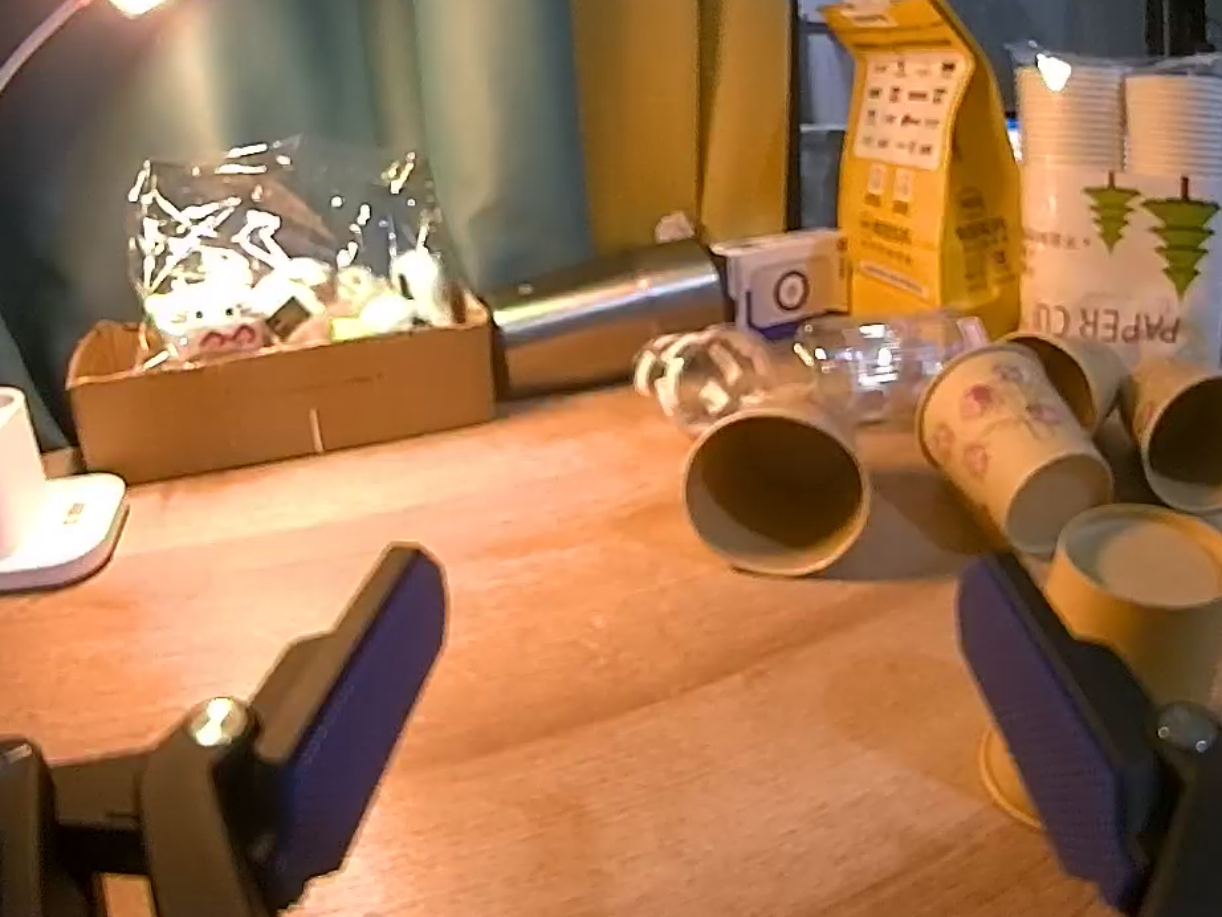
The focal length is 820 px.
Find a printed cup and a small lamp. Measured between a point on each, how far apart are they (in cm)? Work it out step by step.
Printed cup: at (777, 485), depth ≈ 36.6 cm
Small lamp: at (11, 526), depth ≈ 28.4 cm
Gap across the image ≈ 36.9 cm
Depth gap = 36.6 − 28.4 = 8.2 cm
Distance = √(gap across the image² + depth gap²) = √(36.9² + 8.2²) = 37.8 cm
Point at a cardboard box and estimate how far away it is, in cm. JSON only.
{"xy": [261, 407], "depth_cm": 41.3}
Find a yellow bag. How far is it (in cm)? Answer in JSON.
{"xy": [924, 162], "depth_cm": 53.1}
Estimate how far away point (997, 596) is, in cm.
10.4
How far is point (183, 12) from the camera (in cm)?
40.3
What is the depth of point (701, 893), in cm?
17.8
